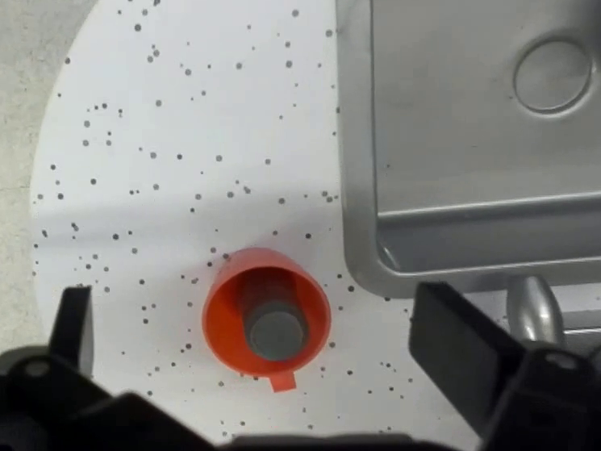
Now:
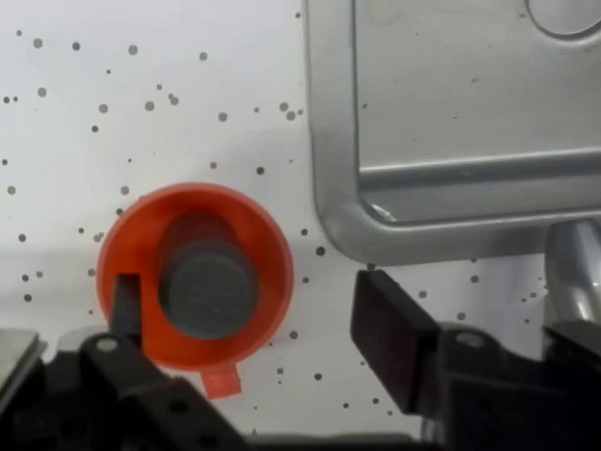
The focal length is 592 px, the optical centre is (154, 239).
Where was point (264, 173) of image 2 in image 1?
[310, 238]
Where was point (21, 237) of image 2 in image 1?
[140, 281]
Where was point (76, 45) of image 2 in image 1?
[179, 155]
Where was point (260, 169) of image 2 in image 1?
[308, 235]
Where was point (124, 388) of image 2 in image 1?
on the gripper
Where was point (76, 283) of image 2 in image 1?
[178, 311]
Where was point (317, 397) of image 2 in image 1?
[349, 386]
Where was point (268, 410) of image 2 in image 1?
[314, 395]
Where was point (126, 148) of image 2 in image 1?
[213, 221]
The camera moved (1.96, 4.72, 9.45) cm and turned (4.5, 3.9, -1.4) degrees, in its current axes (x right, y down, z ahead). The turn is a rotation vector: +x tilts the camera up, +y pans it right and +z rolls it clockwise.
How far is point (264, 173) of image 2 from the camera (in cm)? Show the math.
Same point in image 1: (310, 238)
Lens distortion: small
Corrected for the turn = (310, 238) rotated by (-4.5, -3.9, 1.4) degrees = (267, 288)
Parallax in y = 288 - 173 = 115 px
Pixels from centre = 288 - 239 = 49 px
Depth = (focal length * move down - pixels from centre * move ahead) / parallax = (592 * 4.72 - 49 * 9.45) / 115 = (2794.24 - 463.05) / 115 = 2331.19 / 115 = 20.3 cm
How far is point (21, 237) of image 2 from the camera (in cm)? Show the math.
Same point in image 1: (140, 281)
Lens distortion: small
Corrected for the turn = (140, 281) rotated by (-4.5, -3.9, 1.4) degrees = (98, 328)
Parallax in y = 328 - 237 = 91 px
Pixels from centre = 328 - 239 = 89 px
Depth = (focal length * move down - pixels from centre * move ahead) / parallax = (592 * 4.72 - 89 * 9.45) / 91 = (2794.24 - 841.05) / 91 = 1953.19 / 91 = 21.5 cm
